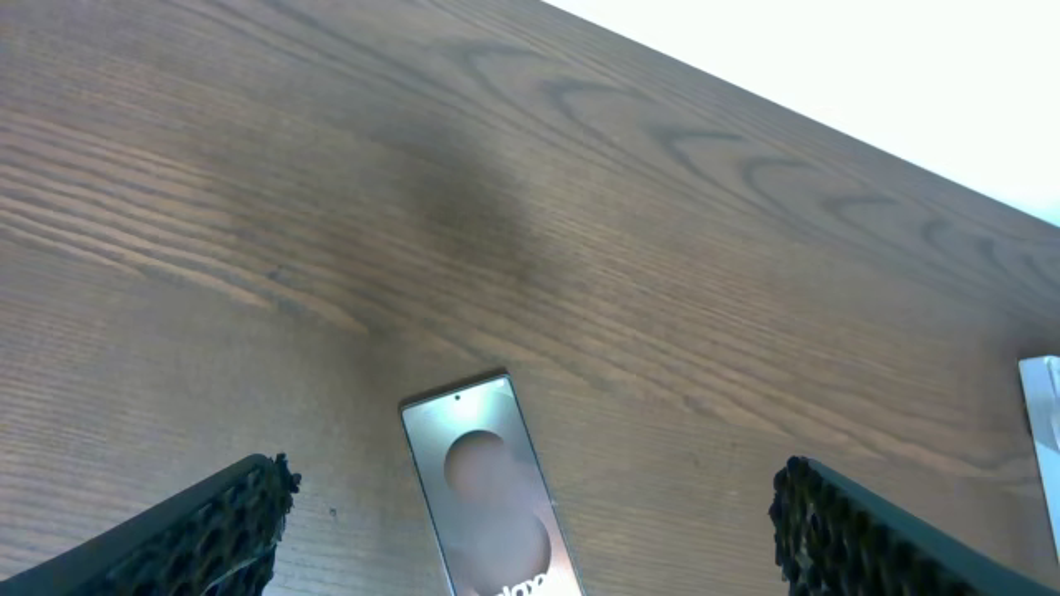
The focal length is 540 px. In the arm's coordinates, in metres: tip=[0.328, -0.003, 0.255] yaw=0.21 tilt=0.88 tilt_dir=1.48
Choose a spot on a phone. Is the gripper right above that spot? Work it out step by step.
Phone: pixel (502, 545)
Going straight down, the gripper lands at: (384, 500)
Gap right in the picture ≈ 0.074 m
Gap up in the picture ≈ -0.026 m
Picture right, in the arm's axes = (cos(yaw), sin(yaw)) = (cos(0.21), sin(0.21)) = (0.978, 0.208)
Picture up, in the arm's axes = (-sin(yaw), cos(yaw)) = (-0.208, 0.978)
Move = gap right · picture right + gap up · picture up = 0.074 · (0.978, 0.208) + (-0.026) · (-0.208, 0.978) = (0.078, -0.010) m
Target = tip + move = (0.328, -0.003) + (0.078, -0.010) = (0.406, -0.013) m
Length of the move = √(0.078² + (-0.010)²) = 0.079 m
Lined up (within 0.02 m)? 0.079 ≥ 0.02, so no
